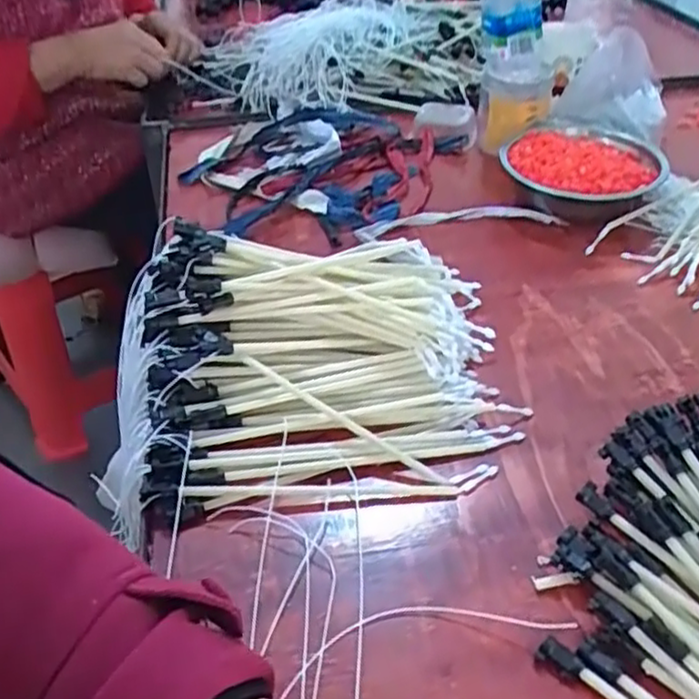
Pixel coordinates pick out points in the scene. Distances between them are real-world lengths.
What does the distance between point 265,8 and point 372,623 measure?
41.57 inches

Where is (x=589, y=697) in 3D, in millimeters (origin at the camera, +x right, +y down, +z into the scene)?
(121, 175, 353)

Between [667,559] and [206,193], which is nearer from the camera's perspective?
[667,559]

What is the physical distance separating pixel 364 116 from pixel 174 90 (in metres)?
0.327

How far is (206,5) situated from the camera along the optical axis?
52.20 inches

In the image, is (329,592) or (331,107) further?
(331,107)

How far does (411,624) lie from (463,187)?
21.55 inches

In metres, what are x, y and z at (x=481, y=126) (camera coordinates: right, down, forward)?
(0.160, -0.270, 0.852)

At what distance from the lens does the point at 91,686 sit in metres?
0.257

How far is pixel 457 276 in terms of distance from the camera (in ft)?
2.066

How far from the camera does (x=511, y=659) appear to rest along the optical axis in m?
0.369

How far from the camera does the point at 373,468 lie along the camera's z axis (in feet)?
1.540

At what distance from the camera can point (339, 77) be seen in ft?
3.049

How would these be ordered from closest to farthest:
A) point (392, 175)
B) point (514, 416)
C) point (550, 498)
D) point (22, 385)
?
1. point (550, 498)
2. point (514, 416)
3. point (392, 175)
4. point (22, 385)

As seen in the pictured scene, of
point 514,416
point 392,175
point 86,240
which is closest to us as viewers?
point 514,416

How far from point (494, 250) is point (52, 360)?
0.970 m

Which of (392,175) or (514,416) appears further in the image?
(392,175)

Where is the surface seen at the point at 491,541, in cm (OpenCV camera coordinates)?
(8.7, 11.8, 43.4)

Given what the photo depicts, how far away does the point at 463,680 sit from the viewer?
362mm

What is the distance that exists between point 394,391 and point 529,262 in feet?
0.788

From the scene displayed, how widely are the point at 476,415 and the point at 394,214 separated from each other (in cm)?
28.5

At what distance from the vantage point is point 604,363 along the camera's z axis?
1.809ft

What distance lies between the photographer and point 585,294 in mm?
625
